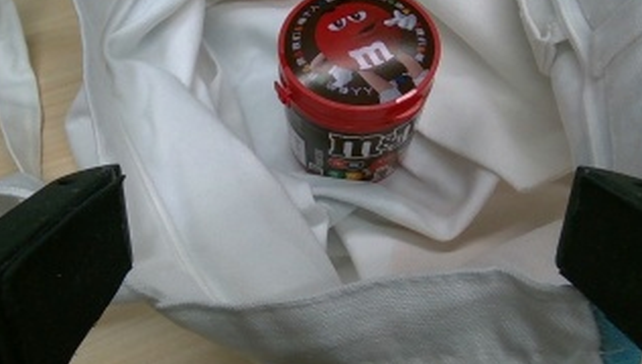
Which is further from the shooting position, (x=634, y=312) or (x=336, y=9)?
(x=336, y=9)

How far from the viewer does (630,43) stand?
0.151 meters

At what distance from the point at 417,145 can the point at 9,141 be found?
23.5 cm

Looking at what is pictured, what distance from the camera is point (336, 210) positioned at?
189 mm

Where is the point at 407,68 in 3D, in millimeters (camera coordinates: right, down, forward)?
(33, -43, 168)

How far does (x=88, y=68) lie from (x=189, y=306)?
12.1 centimetres

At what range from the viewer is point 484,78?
24.8cm

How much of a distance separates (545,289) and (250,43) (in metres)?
0.232

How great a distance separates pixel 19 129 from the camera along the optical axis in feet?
0.853

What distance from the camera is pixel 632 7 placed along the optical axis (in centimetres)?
15.8

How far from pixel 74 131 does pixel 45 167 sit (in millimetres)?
27

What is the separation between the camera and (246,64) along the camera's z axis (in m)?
0.273

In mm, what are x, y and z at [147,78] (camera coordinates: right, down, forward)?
(-81, -49, 205)

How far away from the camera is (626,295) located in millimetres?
78

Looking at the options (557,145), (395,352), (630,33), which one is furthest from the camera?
(557,145)

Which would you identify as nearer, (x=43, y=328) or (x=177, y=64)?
(x=43, y=328)

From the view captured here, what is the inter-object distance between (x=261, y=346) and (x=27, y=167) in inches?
8.01

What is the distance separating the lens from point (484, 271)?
0.350 ft

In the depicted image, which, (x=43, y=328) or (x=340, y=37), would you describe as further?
(x=340, y=37)

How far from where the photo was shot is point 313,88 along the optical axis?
16.6 cm

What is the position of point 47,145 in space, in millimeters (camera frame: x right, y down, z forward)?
(-163, -22, 258)

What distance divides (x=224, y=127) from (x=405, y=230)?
3.65 inches

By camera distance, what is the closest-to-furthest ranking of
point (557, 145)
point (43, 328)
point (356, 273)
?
1. point (43, 328)
2. point (356, 273)
3. point (557, 145)
